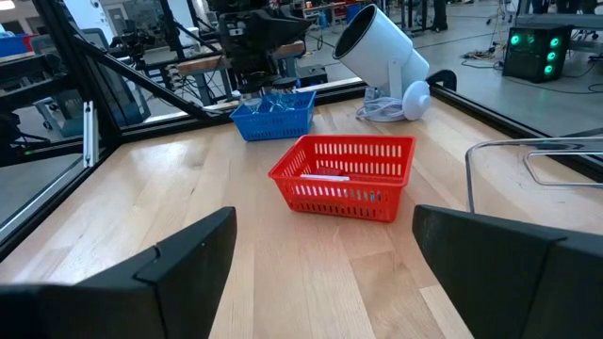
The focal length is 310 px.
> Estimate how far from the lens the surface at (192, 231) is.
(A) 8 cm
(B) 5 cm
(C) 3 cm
(A)
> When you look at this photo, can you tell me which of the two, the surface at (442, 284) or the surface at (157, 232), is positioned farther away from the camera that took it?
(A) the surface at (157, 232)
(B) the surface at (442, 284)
(A)
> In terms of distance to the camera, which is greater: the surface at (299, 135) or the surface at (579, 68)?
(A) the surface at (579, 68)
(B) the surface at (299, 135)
(A)
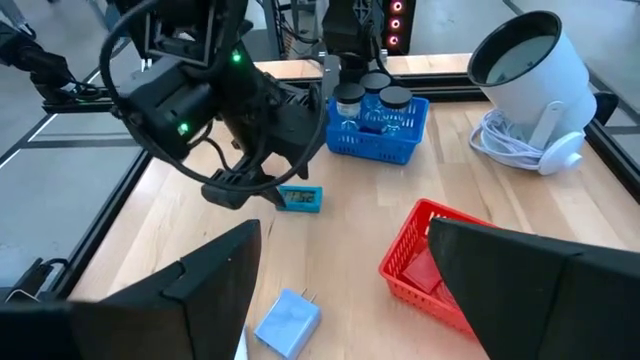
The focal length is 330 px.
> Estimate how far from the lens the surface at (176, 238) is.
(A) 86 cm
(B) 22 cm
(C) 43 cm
(C)
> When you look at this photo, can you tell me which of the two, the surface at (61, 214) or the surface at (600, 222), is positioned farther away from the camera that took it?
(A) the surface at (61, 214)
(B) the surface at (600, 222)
(A)
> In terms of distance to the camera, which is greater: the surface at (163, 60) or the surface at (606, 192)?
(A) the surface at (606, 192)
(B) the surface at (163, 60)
(A)
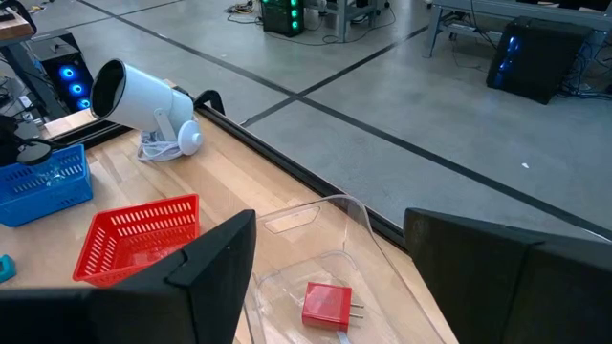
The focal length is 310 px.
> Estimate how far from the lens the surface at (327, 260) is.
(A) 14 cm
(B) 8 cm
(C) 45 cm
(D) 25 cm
(C)
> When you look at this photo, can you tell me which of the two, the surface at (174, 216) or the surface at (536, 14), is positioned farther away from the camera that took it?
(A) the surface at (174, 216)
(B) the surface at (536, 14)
(B)
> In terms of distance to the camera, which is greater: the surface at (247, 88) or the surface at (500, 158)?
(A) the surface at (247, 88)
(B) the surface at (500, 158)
(A)
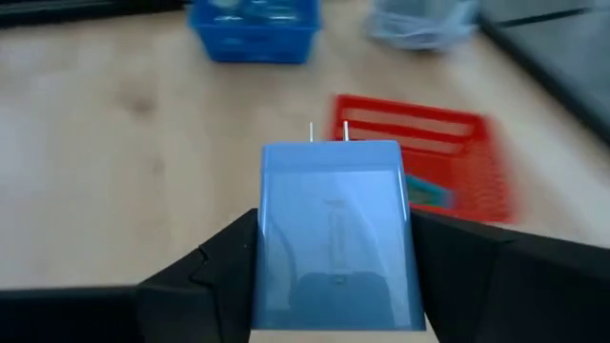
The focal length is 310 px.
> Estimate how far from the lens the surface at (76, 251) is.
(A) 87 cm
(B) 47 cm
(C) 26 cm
(C)
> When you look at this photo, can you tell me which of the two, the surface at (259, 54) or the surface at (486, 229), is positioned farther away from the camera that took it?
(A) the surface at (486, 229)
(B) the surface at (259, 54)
(B)
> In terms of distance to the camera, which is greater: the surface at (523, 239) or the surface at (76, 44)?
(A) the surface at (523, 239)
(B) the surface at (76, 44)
(B)
